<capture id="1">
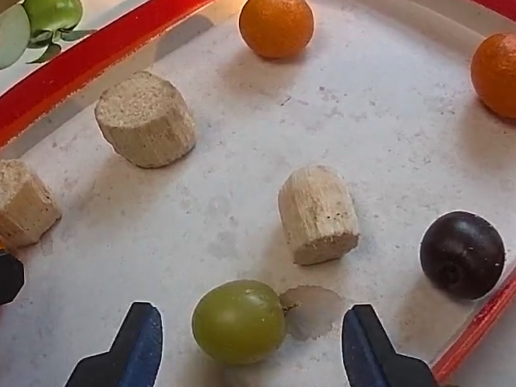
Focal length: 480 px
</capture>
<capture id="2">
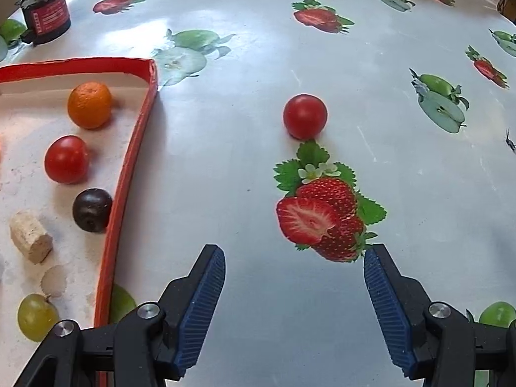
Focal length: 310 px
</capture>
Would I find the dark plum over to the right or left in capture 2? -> left
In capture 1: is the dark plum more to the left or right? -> right
